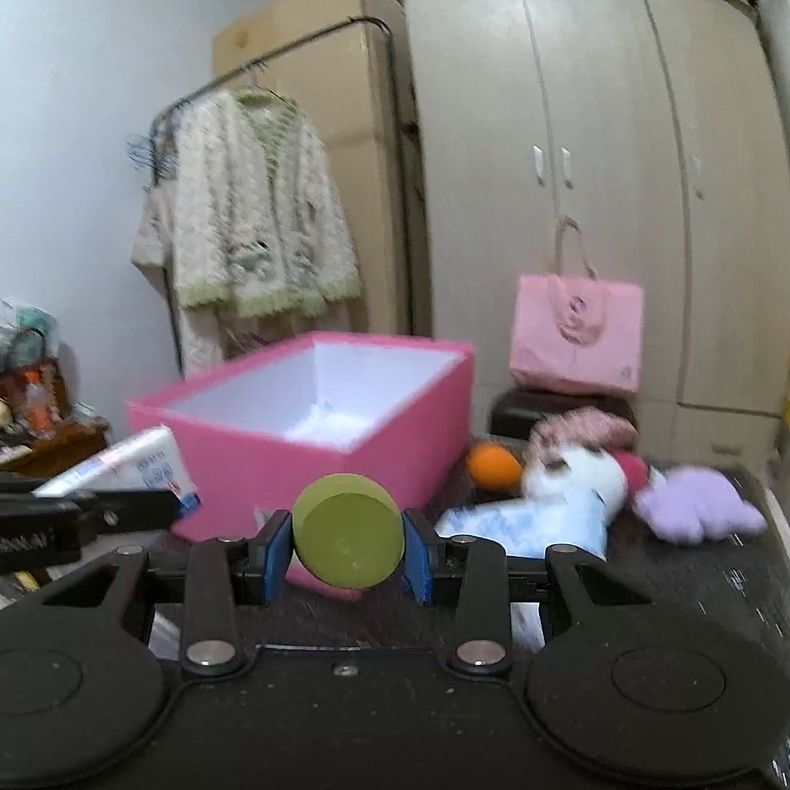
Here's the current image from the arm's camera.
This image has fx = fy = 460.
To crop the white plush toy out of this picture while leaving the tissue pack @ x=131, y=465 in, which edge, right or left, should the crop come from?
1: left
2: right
2

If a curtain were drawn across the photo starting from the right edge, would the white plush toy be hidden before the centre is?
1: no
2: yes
2

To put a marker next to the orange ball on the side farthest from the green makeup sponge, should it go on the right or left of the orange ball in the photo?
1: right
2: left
1

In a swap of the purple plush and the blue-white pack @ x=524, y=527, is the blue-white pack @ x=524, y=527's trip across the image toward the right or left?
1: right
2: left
1

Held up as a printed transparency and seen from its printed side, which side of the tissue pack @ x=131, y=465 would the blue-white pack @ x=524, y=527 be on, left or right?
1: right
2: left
1

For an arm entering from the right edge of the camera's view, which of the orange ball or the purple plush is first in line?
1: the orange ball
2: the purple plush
2

